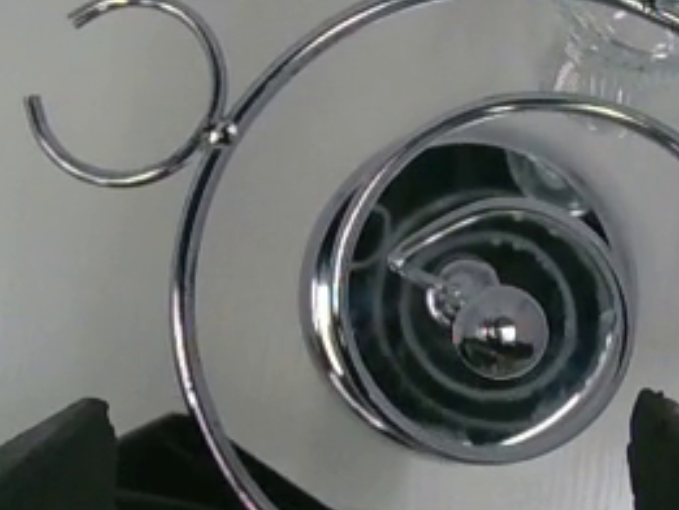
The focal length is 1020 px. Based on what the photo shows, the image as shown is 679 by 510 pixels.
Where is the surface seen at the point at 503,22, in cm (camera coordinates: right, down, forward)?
(7.5, -10.5, 46.2)

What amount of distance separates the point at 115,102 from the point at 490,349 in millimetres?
208

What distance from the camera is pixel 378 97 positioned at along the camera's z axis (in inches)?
18.38

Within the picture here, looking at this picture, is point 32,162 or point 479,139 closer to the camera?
point 479,139

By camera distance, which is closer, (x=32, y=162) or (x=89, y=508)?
(x=89, y=508)

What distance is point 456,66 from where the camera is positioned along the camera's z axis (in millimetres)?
463

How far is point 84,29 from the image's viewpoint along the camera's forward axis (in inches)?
19.26

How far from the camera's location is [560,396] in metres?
0.43

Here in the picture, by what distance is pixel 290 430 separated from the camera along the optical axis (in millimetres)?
461

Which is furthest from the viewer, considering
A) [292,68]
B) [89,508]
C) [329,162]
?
[329,162]

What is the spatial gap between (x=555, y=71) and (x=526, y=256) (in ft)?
0.29

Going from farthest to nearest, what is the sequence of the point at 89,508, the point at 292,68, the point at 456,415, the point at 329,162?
the point at 329,162 > the point at 456,415 > the point at 292,68 > the point at 89,508

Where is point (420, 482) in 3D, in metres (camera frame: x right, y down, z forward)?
(0.036, 0.102, 0.451)

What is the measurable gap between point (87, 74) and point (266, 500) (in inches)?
11.84

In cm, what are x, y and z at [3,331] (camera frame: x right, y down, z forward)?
(-15.6, 3.6, 48.3)

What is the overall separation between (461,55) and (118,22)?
0.16 metres

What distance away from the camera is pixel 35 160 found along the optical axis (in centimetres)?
48.8

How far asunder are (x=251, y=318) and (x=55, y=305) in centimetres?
9.2

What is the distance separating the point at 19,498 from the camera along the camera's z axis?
4.28 inches

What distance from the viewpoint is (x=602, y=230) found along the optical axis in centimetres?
43.8

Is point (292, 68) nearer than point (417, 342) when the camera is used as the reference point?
Yes

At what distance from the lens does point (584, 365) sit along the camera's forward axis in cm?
43.0

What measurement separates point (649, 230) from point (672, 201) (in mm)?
16
